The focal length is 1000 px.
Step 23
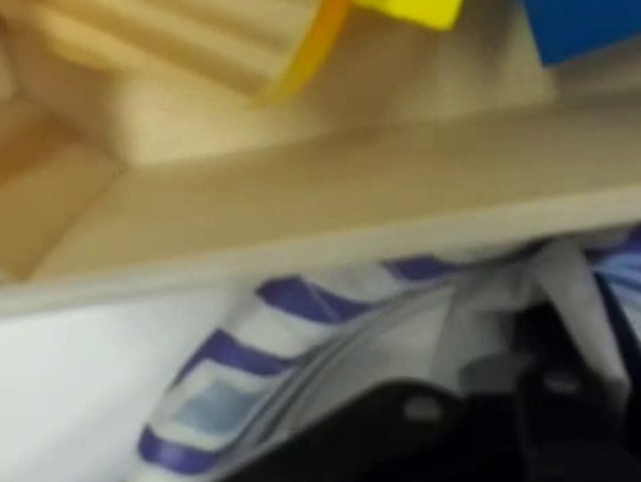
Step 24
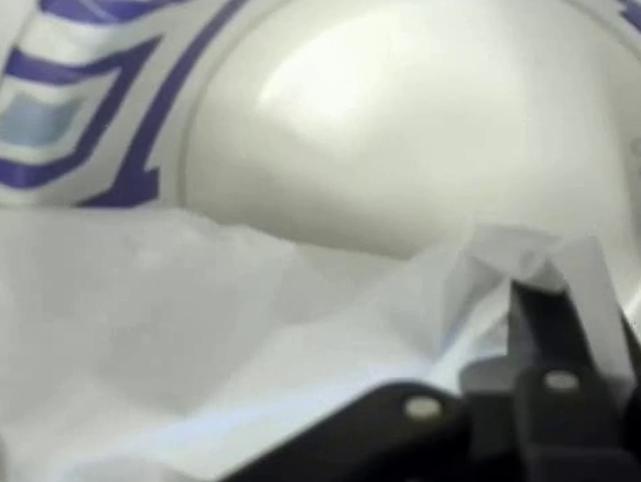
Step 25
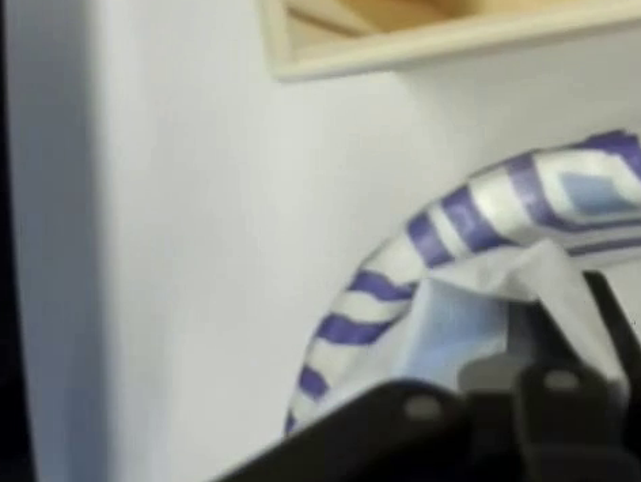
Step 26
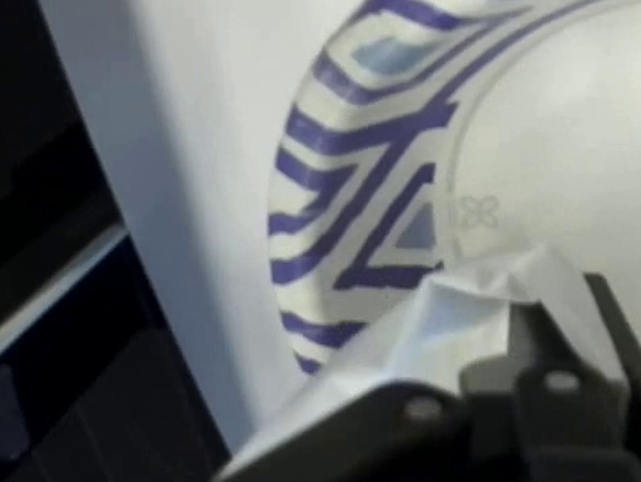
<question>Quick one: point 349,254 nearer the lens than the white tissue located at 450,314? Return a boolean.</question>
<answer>false</answer>
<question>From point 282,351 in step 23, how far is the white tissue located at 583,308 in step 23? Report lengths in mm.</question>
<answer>roughly 51 mm</answer>
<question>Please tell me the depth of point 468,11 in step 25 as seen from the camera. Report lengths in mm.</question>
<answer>roughly 193 mm</answer>
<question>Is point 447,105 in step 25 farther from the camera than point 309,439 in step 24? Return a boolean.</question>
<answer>true</answer>
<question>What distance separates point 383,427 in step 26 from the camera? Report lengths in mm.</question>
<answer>roughly 116 mm</answer>
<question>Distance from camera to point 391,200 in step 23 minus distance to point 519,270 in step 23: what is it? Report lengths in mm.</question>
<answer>roughly -33 mm</answer>
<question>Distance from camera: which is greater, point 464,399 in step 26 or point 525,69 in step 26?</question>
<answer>point 525,69 in step 26</answer>
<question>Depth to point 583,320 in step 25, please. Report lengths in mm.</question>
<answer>roughly 145 mm</answer>
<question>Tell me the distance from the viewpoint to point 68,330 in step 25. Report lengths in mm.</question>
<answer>roughly 246 mm</answer>
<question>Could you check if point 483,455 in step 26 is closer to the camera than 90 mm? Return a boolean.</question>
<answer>false</answer>
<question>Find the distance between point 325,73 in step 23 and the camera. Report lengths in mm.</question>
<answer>roughly 168 mm</answer>
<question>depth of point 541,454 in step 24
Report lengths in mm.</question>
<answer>roughly 104 mm</answer>
